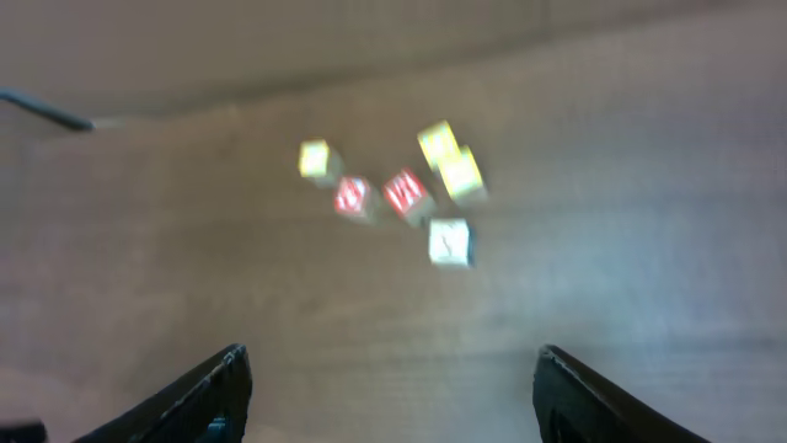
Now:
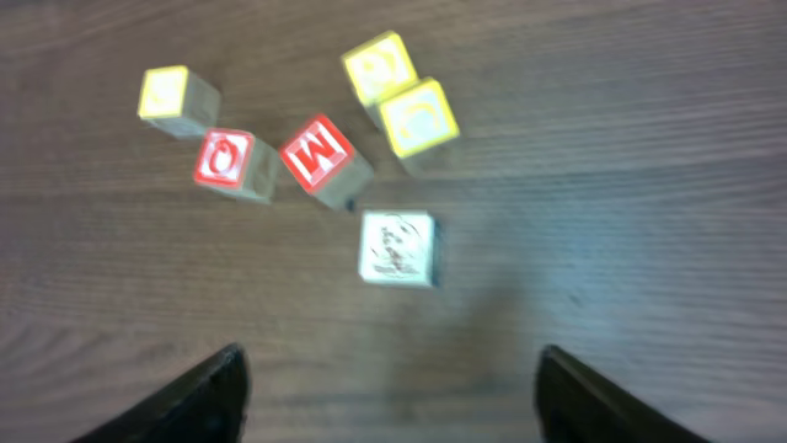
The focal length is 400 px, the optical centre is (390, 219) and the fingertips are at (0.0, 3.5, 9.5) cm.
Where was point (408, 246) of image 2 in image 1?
[455, 241]
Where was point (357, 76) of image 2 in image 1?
[424, 147]
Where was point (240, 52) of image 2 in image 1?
[354, 131]
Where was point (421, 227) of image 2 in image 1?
[462, 231]
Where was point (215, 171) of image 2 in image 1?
[348, 205]
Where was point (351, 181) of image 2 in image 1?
[423, 210]
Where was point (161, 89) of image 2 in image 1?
[314, 157]
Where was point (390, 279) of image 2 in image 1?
[446, 262]
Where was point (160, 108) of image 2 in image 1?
[313, 170]
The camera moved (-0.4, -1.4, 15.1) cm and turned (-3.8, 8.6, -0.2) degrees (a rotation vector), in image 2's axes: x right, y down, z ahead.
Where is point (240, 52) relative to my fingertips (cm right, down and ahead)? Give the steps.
In image 1: (354, 131)
Lens distortion: small
With the camera's turn undone = (354, 131) rotated by (3.8, -8.6, 0.2) degrees = (291, 100)
Disparity in x = 291 − 240 = 51 px
Pixels from centre = 291 − 390 = -99 px
Depth = (focal length × move right − pixels from centre × move ahead) / disparity = (400 × (-0.4) − (-99) × 15.1) / 51 = (-160 − (-1494.9)) / 51 = 1334.9 / 51 = 26.2 cm
Right of the camera ≈ -9.9 cm
Down from the camera ≈ -11.0 cm
From the fingertips = (right, down, depth) − fingertips = (-9.9, -11.0, 26.2) − (0.0, 3.5, 9.5) = (-9.9, -14.5, 16.7) cm
Between the fingers? no
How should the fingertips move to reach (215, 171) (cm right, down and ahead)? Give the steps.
In image 1: (348, 205)
Lens distortion: small
With the camera's turn undone = (348, 205) rotated by (3.8, -8.6, 0.2) degrees = (286, 177)
Disparity in x = 286 − 215 = 71 px
Pixels from centre = 286 − 390 = -104 px
Depth = (focal length × move right − pixels from centre × move ahead) / disparity = (400 × (-0.4) − (-104) × 15.1) / 71 = (-160 − (-1570.4)) / 71 = 1410.4 / 71 = 19.9 cm
Right of the camera = (x − centre x) × depth / focal length = (215 − 390) × 19.9 / 400 = -8.7 cm
Down from the camera = (y − centre y) × depth / focal length = (171 − 219) × 19.9 / 400 = -2.4 cm
From the fingertips = (right, down, depth) − fingertips = (-8.7, -2.4, 19.9) − (0.0, 3.5, 9.5) = (-8.7, -5.9, 10.4) cm
Between the fingers? no
